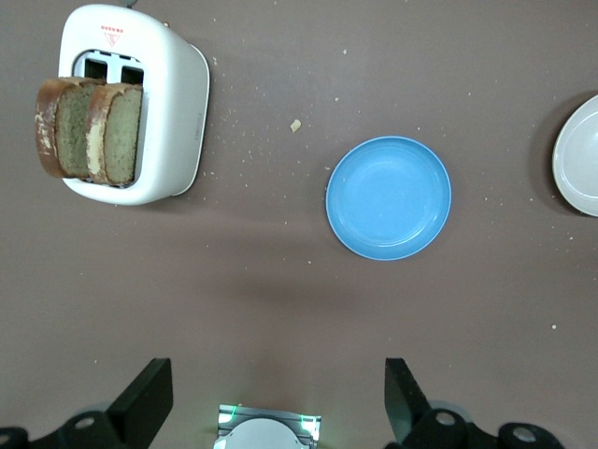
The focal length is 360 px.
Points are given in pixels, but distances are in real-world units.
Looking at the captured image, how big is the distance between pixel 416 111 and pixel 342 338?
15.95 inches

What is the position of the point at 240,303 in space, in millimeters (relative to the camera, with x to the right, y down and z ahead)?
(-109, 133, 641)

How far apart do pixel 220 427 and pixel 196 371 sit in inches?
4.95

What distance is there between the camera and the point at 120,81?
1.350 feet

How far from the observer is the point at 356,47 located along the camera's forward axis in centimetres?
54.4

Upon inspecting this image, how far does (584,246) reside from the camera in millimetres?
609

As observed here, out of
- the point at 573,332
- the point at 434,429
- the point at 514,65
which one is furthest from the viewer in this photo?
the point at 573,332

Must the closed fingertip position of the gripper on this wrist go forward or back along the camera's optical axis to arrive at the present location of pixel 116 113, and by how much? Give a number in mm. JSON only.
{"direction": "forward", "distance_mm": 198}

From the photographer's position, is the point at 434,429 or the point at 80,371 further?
the point at 80,371

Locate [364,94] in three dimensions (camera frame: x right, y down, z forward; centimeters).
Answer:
(9.7, -20.7, 56.0)

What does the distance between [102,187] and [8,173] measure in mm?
295

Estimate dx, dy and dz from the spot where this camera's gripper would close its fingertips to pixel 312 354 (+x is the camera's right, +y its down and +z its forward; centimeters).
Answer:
(2.9, 16.7, 49.8)

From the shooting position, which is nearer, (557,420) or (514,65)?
(514,65)

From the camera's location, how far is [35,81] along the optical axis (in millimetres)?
561

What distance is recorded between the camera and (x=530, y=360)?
2.159 feet

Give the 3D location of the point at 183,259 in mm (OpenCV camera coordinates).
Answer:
(-204, 54, 624)

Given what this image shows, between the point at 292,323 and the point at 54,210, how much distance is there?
45.1 centimetres

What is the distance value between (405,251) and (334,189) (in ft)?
0.51

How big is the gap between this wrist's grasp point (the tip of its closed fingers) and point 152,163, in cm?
34.1

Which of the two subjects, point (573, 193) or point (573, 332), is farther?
point (573, 332)

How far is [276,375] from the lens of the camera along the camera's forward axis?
0.67 meters

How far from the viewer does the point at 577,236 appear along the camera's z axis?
23.84 inches

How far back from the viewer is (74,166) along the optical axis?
15.22 inches

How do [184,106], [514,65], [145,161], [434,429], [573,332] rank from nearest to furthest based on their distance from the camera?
[434,429] → [145,161] → [184,106] → [514,65] → [573,332]

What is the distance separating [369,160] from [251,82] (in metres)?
0.22

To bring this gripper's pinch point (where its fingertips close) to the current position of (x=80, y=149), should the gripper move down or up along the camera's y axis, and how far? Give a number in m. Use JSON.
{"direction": "up", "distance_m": 0.149}

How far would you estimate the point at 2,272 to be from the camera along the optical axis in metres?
0.63
